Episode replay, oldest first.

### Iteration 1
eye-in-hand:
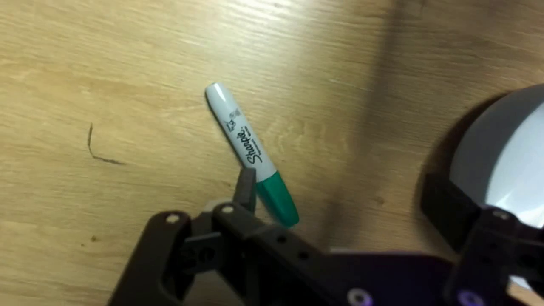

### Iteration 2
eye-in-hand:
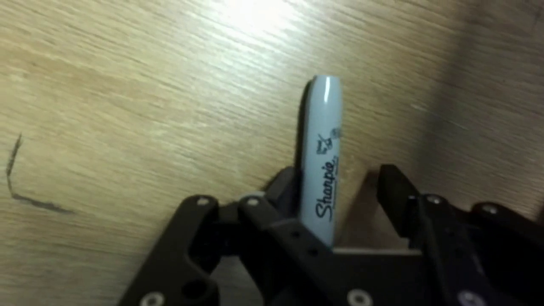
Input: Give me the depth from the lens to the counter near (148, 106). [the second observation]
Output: 0.156 metres, roughly.
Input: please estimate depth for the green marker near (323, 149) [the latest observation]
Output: Roughly 0.157 metres.
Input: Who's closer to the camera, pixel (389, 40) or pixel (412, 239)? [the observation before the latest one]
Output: Pixel (389, 40) is closer.
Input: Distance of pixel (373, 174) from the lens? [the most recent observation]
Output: Roughly 0.187 metres from the viewpoint.
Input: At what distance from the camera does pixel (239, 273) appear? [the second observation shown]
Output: That's 0.174 metres.
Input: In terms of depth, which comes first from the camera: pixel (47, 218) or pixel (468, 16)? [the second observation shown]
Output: It looks like pixel (47, 218) is nearer.
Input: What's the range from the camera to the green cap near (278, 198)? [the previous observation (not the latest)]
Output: Maybe 0.270 metres.
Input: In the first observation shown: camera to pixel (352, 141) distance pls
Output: Pixel (352, 141) sits about 0.284 metres away.
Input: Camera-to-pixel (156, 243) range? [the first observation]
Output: It's 0.096 metres away.
